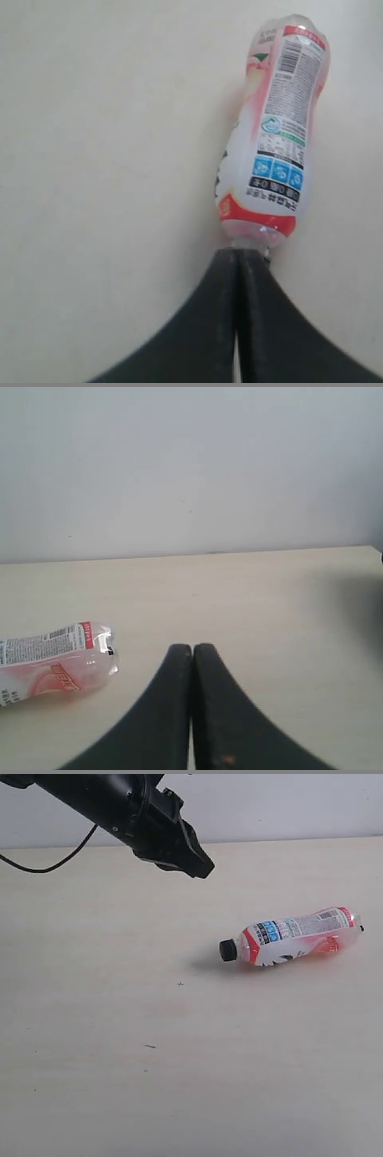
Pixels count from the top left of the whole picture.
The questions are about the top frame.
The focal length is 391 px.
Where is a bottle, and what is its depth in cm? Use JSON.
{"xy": [274, 140], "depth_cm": 26.3}
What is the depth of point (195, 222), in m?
0.30
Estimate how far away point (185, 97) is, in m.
0.34
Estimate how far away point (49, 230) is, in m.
0.28
